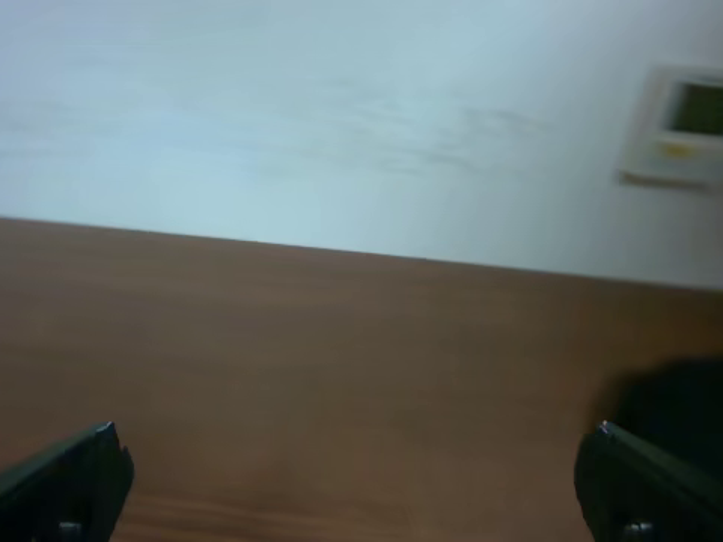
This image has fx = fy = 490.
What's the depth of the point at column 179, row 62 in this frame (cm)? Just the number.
53.9

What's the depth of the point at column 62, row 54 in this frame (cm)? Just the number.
53.4

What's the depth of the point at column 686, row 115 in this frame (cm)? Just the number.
55.7

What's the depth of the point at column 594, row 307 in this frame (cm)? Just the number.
57.8

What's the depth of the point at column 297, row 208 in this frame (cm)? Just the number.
61.5

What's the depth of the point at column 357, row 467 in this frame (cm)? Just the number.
32.6

